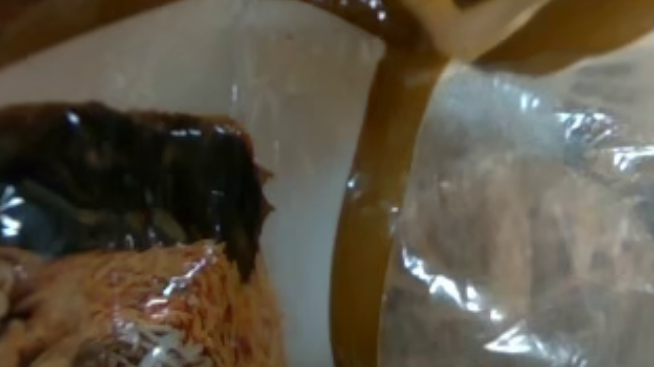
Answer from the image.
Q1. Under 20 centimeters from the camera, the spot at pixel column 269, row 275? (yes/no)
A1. yes

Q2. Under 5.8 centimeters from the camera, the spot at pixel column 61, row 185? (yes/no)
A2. no

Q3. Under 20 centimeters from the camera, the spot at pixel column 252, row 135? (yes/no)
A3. yes

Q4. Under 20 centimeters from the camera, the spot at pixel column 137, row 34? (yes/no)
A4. yes

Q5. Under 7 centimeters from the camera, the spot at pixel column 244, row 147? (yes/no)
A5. no

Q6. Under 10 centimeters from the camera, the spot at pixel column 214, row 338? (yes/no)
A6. yes

